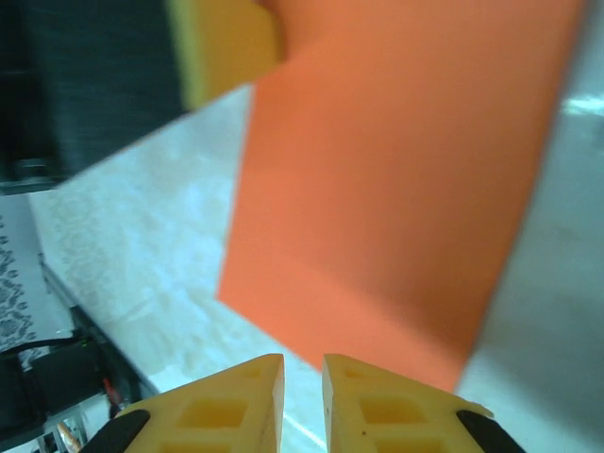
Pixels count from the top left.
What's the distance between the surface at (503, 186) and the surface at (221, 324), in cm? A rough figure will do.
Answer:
15 centimeters
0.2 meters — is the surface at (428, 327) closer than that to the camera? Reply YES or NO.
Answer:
YES
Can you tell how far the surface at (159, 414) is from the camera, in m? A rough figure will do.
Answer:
0.06 meters
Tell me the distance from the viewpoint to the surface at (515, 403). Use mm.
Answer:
91 millimeters
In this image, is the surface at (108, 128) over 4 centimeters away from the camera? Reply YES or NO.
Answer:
YES
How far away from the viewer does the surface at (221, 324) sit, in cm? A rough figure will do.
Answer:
19 centimeters
